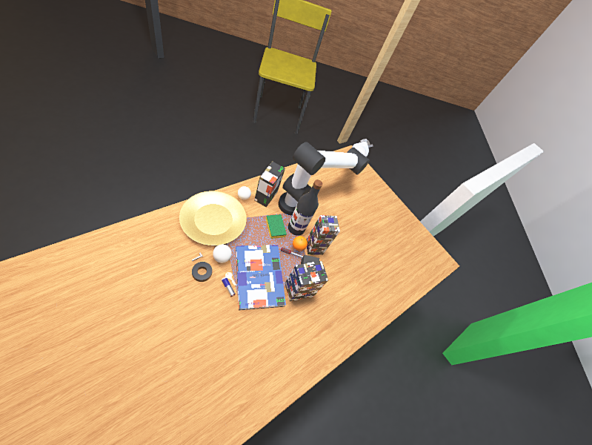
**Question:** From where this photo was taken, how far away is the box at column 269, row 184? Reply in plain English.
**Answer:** It's roughly 1.158 m from the lens.

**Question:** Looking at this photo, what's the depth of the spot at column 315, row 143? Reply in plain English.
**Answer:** The spot at column 315, row 143 sits about 2.639 m away.

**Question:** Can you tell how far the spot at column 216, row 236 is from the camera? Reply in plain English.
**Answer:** I'd estimate 1.134 m.

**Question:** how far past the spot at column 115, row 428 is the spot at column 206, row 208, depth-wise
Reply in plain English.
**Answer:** Estimated 0.420 m.

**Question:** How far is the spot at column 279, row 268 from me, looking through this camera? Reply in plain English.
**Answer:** Looks like 1.119 m.

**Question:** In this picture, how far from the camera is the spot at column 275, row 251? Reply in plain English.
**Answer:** I'd estimate 1.154 m.

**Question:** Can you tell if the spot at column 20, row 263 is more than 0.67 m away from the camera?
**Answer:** yep

